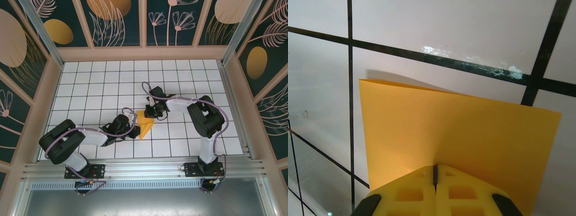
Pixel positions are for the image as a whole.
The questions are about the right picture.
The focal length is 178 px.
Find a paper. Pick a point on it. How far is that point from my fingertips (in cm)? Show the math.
Where the fingertips would meet: at (435, 175), depth ≈ 9.3 cm
Paper: at (459, 130), depth ≈ 8.1 cm
Forward = object depth - fingertip depth = 8.1 - 9.3 = -1.2 cm
Right of the fingertips ≈ 1.0 cm
Down from the fingertips ≈ -2.5 cm
Distance = √(forward² + right² + down²) = √((-1.2)² + 1.0² + (-2.5)²) = 2.9 cm
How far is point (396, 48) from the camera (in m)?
0.089
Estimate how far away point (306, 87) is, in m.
0.144
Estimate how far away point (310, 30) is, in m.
0.122
